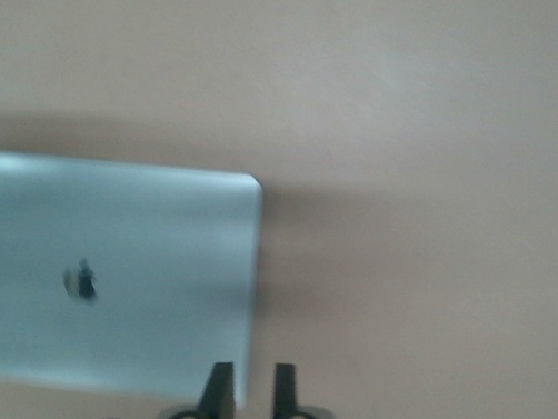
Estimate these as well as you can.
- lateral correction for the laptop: Left
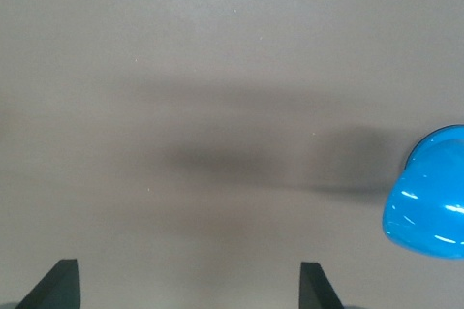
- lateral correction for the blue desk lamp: Right
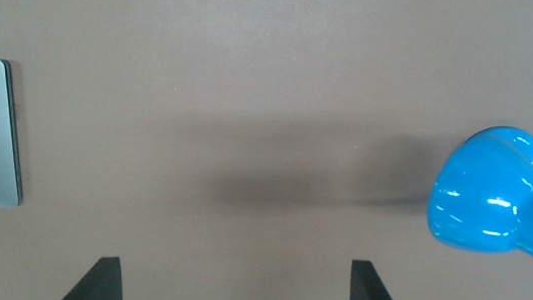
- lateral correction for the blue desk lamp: Right
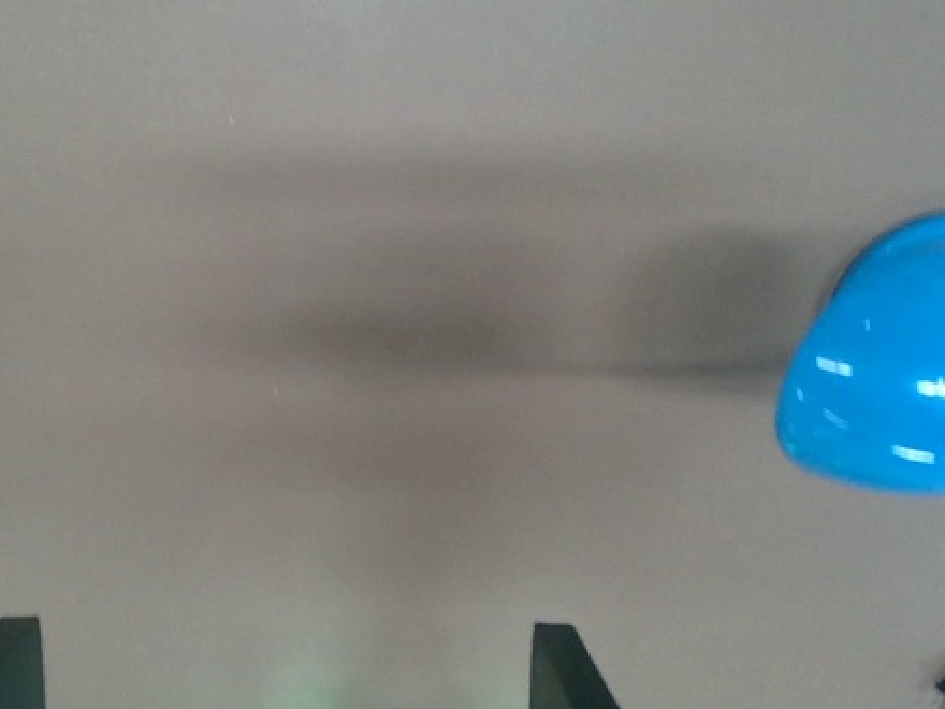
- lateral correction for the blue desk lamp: Right
